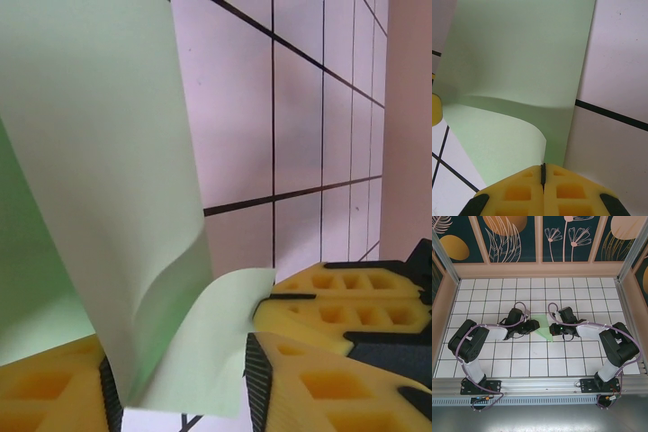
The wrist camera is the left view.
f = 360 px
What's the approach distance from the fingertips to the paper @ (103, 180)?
It's 0.045 m.
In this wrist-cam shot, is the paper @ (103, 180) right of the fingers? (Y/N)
N
